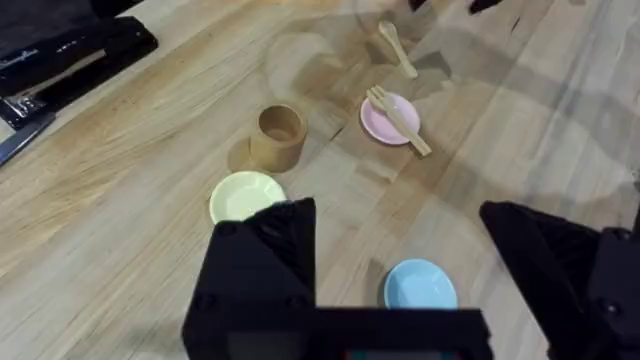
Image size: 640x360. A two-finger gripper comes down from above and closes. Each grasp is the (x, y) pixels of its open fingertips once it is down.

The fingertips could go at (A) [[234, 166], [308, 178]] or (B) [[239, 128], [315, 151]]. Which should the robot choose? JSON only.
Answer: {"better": "B", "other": "slips"}

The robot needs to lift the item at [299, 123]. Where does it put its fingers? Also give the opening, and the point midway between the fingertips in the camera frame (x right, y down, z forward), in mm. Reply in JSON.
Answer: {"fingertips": [[241, 133], [312, 146]], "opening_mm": 79, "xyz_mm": [-43, -48, 401]}

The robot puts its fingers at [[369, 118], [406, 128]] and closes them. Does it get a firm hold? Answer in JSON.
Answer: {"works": false, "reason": "too_narrow"}

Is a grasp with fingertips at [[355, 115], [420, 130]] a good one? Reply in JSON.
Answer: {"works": true}

